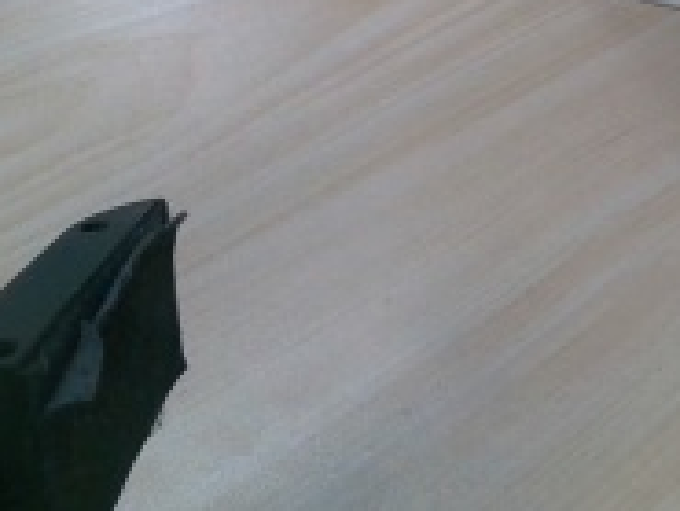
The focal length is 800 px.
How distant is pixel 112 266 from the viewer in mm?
84

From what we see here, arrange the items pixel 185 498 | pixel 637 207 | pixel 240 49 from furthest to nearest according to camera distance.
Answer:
1. pixel 240 49
2. pixel 637 207
3. pixel 185 498

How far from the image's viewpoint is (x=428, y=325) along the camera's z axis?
0.17 meters

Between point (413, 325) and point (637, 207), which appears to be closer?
point (413, 325)

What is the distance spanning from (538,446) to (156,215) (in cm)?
9.6

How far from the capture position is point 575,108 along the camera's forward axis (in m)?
0.21

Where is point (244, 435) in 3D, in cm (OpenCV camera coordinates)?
(-1.8, 3.4, 15.4)

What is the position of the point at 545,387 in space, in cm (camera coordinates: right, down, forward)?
(4.2, 2.7, 16.3)

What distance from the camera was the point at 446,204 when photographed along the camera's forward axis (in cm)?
18.6

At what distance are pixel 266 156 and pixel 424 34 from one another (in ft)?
0.20

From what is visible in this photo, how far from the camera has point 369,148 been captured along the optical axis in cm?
19.3

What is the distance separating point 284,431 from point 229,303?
0.03 m

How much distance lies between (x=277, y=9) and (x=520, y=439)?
132 mm

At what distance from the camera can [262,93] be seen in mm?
201

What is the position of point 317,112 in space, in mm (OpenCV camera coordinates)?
(-5, -36, 199)

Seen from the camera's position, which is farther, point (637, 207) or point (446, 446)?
point (637, 207)

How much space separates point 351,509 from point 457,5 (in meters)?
0.14

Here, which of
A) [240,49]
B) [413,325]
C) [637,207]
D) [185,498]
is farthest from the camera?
[240,49]

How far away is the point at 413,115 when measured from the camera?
7.89 inches

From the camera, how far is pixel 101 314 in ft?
0.26

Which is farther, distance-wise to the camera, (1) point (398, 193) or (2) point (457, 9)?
(2) point (457, 9)

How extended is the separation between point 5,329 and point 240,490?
3.41 inches

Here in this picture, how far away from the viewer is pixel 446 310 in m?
0.17
